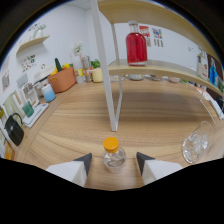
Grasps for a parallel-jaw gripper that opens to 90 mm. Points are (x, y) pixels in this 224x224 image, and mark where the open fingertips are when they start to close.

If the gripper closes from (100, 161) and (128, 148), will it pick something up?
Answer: Yes

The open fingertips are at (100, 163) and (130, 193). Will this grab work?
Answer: No

